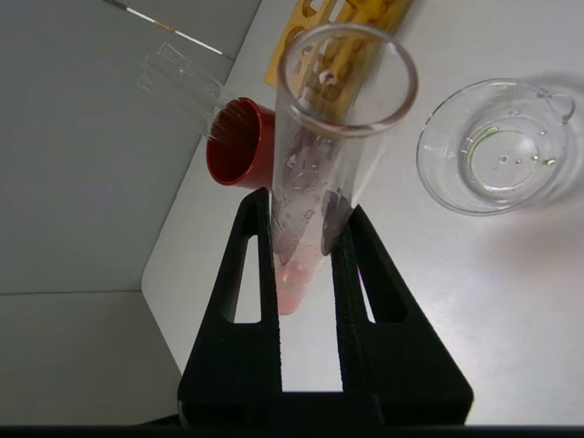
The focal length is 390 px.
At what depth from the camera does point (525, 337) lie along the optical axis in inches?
10.51

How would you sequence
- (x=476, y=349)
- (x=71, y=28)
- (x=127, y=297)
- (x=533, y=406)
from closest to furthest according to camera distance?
1. (x=533, y=406)
2. (x=476, y=349)
3. (x=71, y=28)
4. (x=127, y=297)

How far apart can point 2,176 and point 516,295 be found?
0.531m

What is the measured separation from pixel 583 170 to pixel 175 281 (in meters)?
0.486

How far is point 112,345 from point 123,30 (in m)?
0.553

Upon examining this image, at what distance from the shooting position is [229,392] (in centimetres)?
6.8

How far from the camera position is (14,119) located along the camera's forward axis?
1.357 feet

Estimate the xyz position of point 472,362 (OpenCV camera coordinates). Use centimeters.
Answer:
(12.7, 10.1, 28.6)

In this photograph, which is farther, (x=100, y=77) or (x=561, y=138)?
(x=100, y=77)

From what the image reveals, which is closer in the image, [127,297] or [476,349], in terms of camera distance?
[476,349]

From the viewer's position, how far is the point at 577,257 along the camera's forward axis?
253 millimetres

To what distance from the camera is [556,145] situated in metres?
0.267

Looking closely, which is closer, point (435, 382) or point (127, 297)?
point (435, 382)

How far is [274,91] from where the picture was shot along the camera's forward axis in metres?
0.457

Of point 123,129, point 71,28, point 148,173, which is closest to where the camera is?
point 71,28

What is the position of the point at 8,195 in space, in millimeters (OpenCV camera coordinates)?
(-349, -29, 455)

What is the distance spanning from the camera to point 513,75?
288 millimetres

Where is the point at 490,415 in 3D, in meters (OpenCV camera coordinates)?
(0.134, 0.133, 0.276)

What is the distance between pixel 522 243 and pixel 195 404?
269mm

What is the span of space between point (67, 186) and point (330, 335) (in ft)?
1.243

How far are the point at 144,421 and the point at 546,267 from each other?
0.955 metres

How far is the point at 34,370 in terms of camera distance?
63.8cm

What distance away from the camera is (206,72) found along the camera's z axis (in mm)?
505
